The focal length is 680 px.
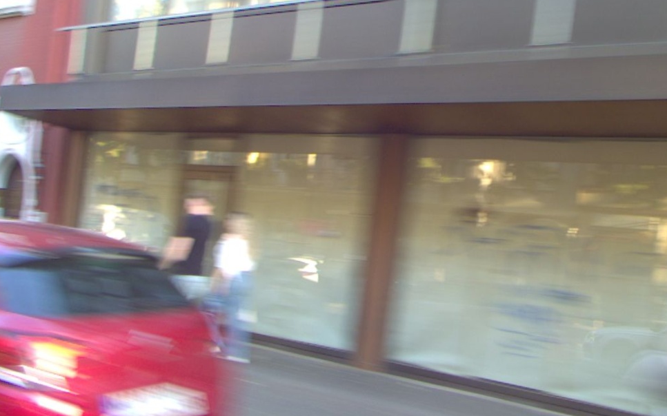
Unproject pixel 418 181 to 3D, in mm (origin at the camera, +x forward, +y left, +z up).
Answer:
(7966, -1000, 292)

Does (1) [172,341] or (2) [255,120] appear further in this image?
(2) [255,120]

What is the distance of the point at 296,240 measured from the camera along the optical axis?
8.90 m

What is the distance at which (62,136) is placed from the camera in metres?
11.8

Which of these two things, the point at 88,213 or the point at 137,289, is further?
the point at 88,213

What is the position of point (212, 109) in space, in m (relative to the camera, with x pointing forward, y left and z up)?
(8.30, 1.42, 1.10)

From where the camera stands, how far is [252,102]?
7.72 meters

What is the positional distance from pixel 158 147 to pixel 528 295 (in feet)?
20.1

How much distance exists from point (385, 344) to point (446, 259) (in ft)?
4.00

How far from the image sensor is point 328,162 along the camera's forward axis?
8.76 meters

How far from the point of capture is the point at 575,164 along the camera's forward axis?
694 centimetres

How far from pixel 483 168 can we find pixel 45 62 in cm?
841

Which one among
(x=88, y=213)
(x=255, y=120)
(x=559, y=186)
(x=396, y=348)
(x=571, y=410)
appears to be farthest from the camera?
(x=88, y=213)

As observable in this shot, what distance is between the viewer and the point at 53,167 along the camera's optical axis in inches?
465

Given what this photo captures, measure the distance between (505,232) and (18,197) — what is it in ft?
31.1

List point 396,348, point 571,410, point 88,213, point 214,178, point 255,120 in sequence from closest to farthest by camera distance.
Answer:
point 571,410, point 396,348, point 255,120, point 214,178, point 88,213

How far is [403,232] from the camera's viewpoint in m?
7.94

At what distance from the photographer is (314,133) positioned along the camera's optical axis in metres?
8.71

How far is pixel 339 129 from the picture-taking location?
8396 millimetres

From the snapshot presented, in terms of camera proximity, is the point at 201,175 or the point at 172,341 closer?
the point at 172,341

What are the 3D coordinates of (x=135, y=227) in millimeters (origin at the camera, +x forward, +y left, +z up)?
(10718, 3033, -312)

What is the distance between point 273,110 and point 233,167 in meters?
2.13

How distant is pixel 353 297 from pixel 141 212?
408cm
